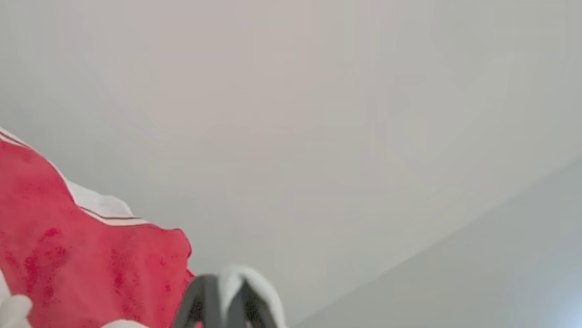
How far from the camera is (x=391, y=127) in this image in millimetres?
613

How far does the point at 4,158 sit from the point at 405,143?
46.4 centimetres

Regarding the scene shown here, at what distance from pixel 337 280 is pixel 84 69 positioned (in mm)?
477

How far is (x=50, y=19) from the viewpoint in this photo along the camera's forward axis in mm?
415

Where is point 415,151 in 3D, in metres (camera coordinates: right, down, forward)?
(0.147, -0.014, 0.650)

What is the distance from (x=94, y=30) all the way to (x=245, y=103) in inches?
6.35

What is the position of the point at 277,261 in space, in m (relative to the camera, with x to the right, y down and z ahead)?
(-0.019, 0.132, 0.694)

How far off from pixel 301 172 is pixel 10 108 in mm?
316

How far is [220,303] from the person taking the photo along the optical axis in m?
0.09

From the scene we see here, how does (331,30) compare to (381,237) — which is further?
(381,237)

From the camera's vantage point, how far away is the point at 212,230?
0.62 m

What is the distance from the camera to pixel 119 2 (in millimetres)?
427

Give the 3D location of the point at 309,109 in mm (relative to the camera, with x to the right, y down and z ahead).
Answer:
(18, -56, 559)

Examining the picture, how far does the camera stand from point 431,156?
2.179ft

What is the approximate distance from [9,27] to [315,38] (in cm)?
27.1

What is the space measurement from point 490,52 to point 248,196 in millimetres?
305

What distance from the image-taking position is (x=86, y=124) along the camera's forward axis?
48.0 cm

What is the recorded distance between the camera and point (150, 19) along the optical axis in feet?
1.46

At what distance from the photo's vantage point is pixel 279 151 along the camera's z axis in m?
0.58

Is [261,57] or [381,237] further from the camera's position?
[381,237]
